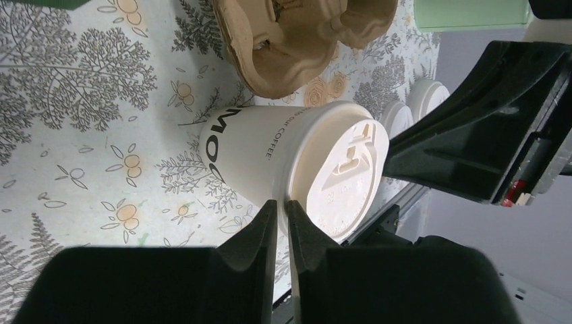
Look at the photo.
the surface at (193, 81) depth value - 212 millimetres
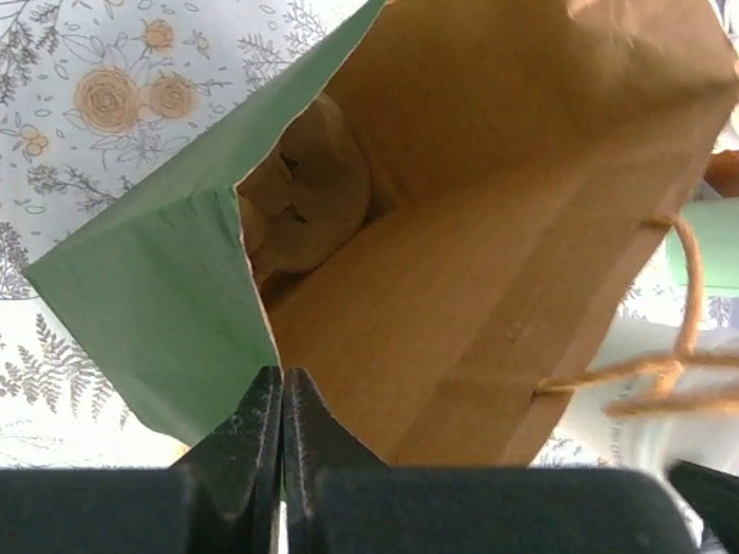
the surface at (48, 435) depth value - 353 millimetres
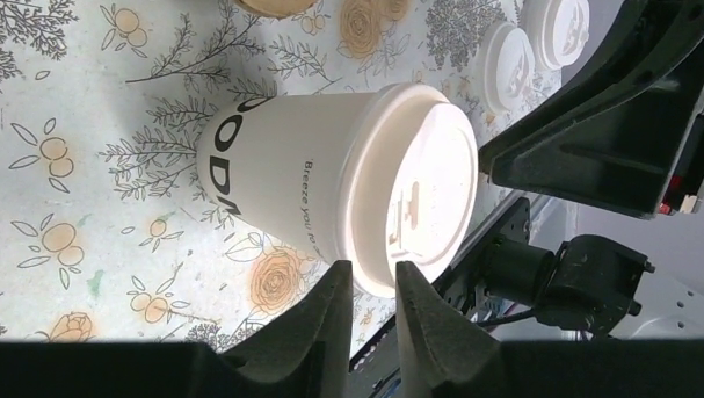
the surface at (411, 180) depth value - 181 millimetres
